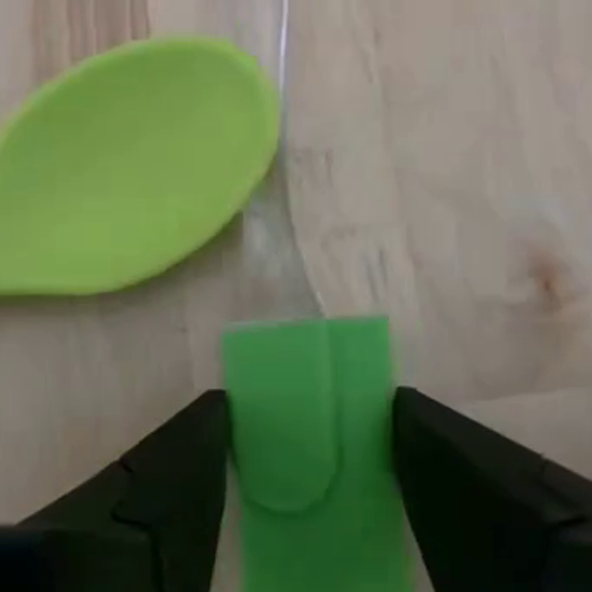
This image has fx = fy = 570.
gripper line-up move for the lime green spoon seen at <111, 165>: 0.038 meters to the left / 0.045 meters up.
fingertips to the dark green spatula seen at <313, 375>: 0.012 meters.
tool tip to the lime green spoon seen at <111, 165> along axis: 0.018 meters.
